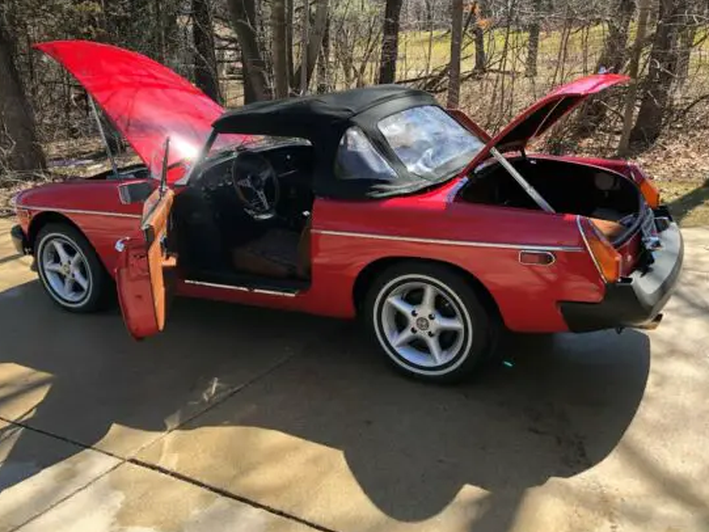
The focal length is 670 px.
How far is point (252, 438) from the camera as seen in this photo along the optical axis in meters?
3.15

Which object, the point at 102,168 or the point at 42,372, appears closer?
the point at 42,372

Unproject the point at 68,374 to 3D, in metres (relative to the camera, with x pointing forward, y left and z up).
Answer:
(3.88, 1.64, -0.62)

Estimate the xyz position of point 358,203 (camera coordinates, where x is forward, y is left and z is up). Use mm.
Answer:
(3482, -20, 322)

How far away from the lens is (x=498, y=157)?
337 centimetres

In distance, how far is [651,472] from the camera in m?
2.74

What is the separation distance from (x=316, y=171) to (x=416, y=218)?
26.0 inches

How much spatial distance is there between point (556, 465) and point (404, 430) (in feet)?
2.26

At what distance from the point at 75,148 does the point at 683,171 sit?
34.0 feet

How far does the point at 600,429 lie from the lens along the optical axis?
3.05 m

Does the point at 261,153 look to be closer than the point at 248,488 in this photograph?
No

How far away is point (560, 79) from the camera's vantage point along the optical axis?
9.88 metres

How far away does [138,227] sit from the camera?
426cm

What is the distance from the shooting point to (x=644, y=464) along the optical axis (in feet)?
9.16

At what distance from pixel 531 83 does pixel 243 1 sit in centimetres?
472

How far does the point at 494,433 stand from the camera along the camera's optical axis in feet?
10.0

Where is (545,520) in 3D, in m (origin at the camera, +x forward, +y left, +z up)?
(2.49, -0.71, -0.94)

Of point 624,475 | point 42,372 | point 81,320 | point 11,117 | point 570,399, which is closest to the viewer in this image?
point 624,475

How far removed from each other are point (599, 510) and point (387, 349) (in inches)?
53.8

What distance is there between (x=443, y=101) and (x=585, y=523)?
31.2 feet

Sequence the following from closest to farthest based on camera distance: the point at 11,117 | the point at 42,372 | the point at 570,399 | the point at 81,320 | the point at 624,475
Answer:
the point at 624,475, the point at 570,399, the point at 42,372, the point at 81,320, the point at 11,117

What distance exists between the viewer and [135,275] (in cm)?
333
